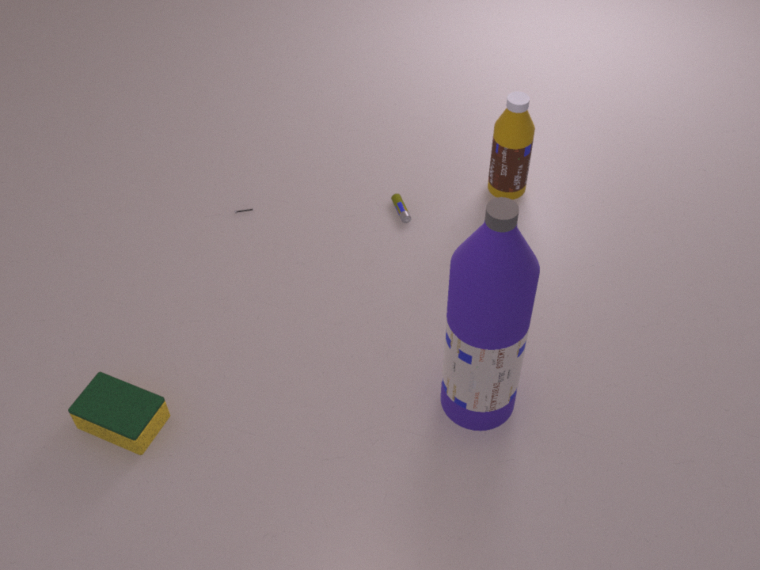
Q: Note to self: check how much farther the bottle at (511, 149) is from the camera than the sponge at (119, 412).
A: Around 0.210 m, I think.
Q: Estimate the camera's range to the battery at (400, 208).
A: I'd say 1.205 m.
Q: Tell me how much more distant the spot at (235, 364) is than the spot at (450, 271).
A: 0.214 m behind.
Q: Camera-to-spot at (131, 375) range?
A: Somewhere near 1.035 m.
Q: How far does the camera sit from the spot at (347, 58)?
A: The spot at (347, 58) sits about 1.479 m away.
Q: How far is the spot at (191, 48) from where the picture was taken?
A: I'd say 1.504 m.
Q: Depth of the spot at (716, 165) from the viewer?
A: That's 1.279 m.
Q: How far does the spot at (583, 264) lie from the point of view of this shot?
A: Looks like 1.148 m.
